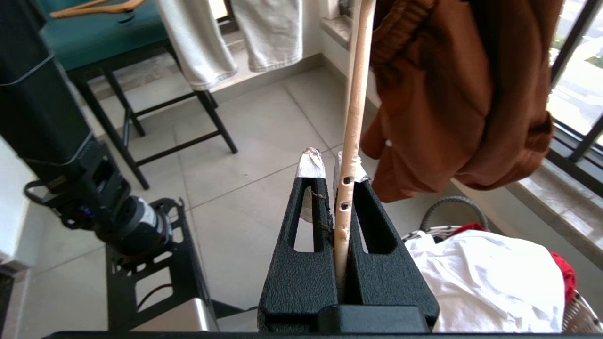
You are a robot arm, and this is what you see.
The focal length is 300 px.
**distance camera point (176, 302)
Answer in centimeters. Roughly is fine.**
Point (176, 302) sits about 49 cm away.

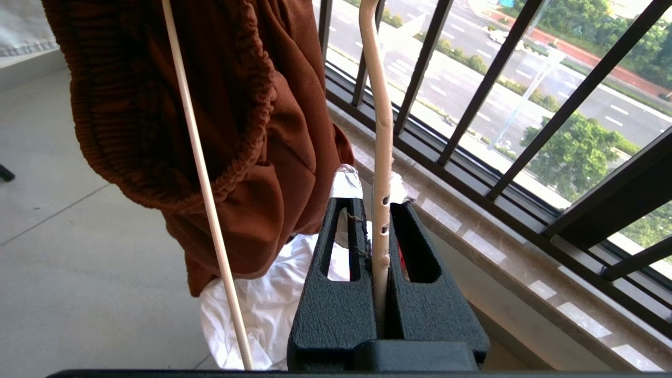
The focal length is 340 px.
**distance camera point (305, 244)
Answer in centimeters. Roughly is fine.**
Point (305, 244) sits about 57 cm away.

